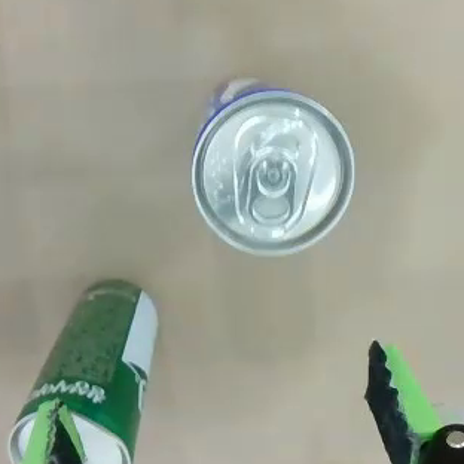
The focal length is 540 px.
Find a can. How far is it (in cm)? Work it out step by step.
Pixel: (274, 158)
Endpoints: (246, 250), (298, 95)
Size in pixels = sqrt((298 - 246)^2 + (250 - 95)^2) = 163 px
True size: about 5.1 cm
Depth = focal length * true size / size in pixels = 540 * 5.1 / 163 = 16.9 cm
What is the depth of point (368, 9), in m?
0.265
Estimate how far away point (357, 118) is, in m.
0.285
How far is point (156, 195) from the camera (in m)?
0.305
